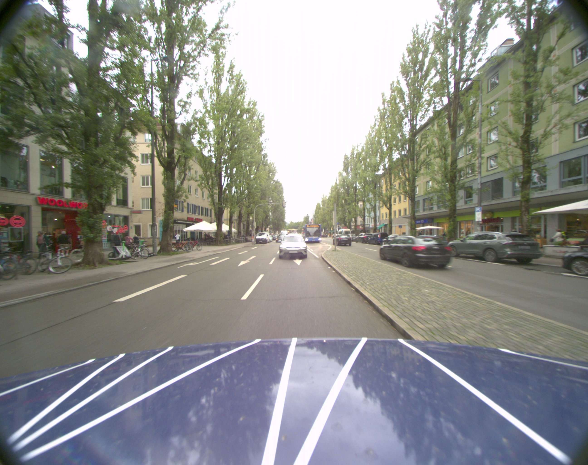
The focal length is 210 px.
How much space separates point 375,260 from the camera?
12.2 m

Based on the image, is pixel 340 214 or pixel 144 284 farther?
pixel 340 214

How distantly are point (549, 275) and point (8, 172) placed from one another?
2914 centimetres

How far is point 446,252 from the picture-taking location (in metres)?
7.27

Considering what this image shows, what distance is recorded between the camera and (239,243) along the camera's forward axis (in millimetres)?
34185

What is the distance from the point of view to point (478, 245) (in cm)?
1173

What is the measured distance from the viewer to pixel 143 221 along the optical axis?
2769cm

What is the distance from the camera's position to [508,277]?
7871 mm

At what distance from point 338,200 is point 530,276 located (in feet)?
233

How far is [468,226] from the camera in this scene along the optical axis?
95.2 ft

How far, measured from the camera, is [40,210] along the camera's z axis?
45.5 ft

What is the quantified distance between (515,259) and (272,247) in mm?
20265

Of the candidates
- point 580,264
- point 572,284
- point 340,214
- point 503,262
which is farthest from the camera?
point 340,214

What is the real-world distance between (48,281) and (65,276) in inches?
35.5

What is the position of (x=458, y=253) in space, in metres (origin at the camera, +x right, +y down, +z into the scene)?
(5.72, 0.67, 7.22)

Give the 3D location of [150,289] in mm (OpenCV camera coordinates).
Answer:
(-4735, 1771, 6738)

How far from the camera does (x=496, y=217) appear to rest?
21.9m

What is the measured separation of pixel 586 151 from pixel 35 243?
1534 inches

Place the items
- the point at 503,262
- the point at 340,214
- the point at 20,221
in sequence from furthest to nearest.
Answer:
the point at 340,214 → the point at 20,221 → the point at 503,262

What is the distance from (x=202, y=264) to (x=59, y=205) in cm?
1240

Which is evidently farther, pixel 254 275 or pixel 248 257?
pixel 248 257

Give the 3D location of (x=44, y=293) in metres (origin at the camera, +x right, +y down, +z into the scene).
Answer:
(-7.67, 1.80, 6.31)

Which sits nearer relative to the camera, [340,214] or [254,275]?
[254,275]
